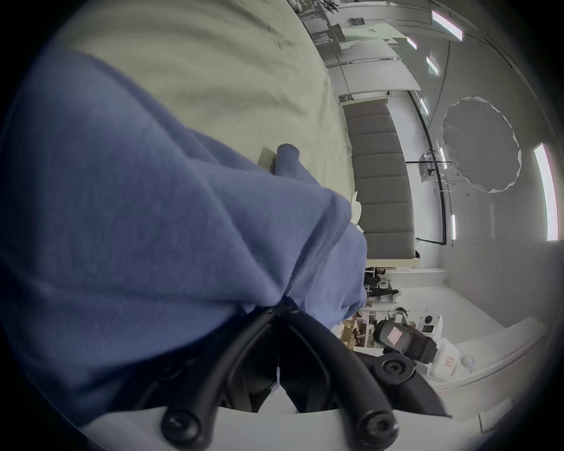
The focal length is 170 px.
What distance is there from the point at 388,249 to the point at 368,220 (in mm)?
201

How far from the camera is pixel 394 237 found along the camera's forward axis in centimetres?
79.9

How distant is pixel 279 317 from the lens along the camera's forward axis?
0.09 meters

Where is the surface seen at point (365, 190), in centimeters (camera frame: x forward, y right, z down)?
(88.9, 49.2, -20.8)

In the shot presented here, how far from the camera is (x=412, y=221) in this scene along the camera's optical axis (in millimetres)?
752

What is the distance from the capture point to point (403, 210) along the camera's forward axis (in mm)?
777

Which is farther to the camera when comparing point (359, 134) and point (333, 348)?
point (359, 134)

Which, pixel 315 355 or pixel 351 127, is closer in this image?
pixel 315 355

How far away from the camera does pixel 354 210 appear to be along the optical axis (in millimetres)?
665

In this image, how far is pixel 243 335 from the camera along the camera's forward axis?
67mm

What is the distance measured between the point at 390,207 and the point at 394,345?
867 mm

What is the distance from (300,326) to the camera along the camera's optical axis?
73 mm

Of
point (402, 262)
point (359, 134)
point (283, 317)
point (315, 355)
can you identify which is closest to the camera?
point (315, 355)

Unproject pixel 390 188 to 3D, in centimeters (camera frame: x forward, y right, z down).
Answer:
(81.8, 62.7, -22.0)

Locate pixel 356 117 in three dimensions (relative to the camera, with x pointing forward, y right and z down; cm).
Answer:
(93.5, 52.2, -76.7)

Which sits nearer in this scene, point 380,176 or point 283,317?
point 283,317

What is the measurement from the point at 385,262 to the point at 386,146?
2.323 feet

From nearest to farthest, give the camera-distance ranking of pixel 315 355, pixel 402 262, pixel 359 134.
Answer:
pixel 315 355, pixel 402 262, pixel 359 134

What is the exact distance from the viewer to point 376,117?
34.01 inches

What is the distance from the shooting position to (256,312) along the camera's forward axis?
0.09 metres

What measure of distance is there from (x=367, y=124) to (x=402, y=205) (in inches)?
23.44

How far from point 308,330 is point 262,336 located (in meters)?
0.03

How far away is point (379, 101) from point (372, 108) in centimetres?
10.6
